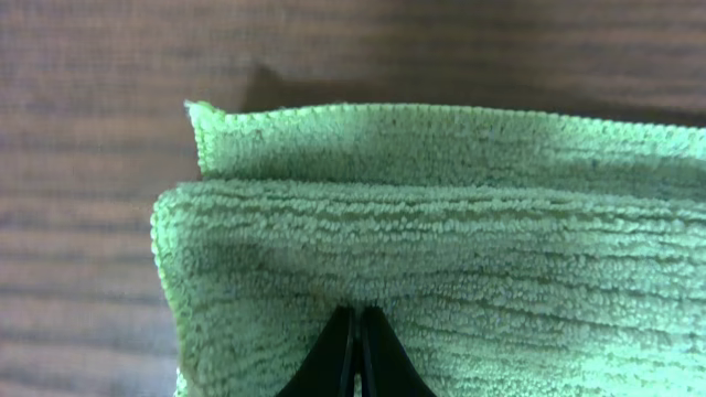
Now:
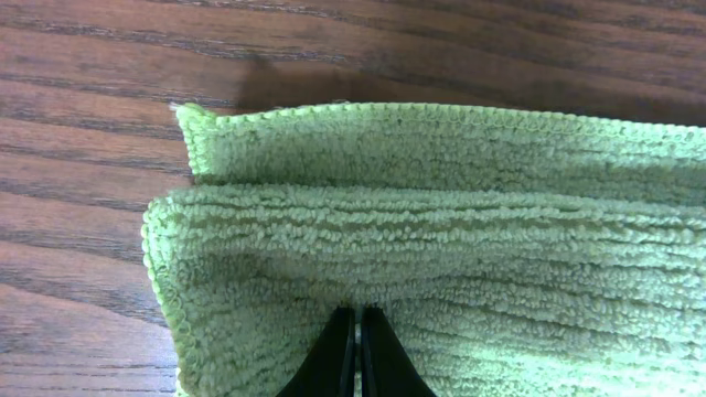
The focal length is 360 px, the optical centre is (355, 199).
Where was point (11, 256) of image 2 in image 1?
[19, 355]
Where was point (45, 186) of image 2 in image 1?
[51, 286]
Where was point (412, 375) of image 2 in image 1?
on the gripper
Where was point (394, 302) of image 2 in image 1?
moved
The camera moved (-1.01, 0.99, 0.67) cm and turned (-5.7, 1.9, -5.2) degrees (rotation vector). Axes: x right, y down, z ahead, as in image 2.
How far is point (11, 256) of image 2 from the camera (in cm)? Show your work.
In image 1: (19, 355)
Lens distortion: small
With the camera's turn undone = (19, 355) rotated by (5.7, -1.9, 5.2) degrees = (-3, 287)
Disparity in y = 287 - 256 = 31 px
Pixels from centre = 287 - 199 = 88 px
Depth = (focal length * move down - pixels from centre * move ahead) / disparity = (360 * 0.99 - 88 * 0.67) / 31 = (356.4 - 58.96) / 31 = 297.44 / 31 = 9.6 cm
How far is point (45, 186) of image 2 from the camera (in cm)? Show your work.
In image 1: (51, 286)
Lens distortion: small
With the camera's turn undone = (51, 286) rotated by (5.7, -1.9, 5.2) degrees = (30, 222)
Disparity in y = 222 - 186 = 36 px
Pixels from centre = 222 - 199 = 23 px
Depth = (focal length * move down - pixels from centre * move ahead) / disparity = (360 * 0.99 - 23 * 0.67) / 36 = (356.4 - 15.41) / 36 = 340.99 / 36 = 9.5 cm
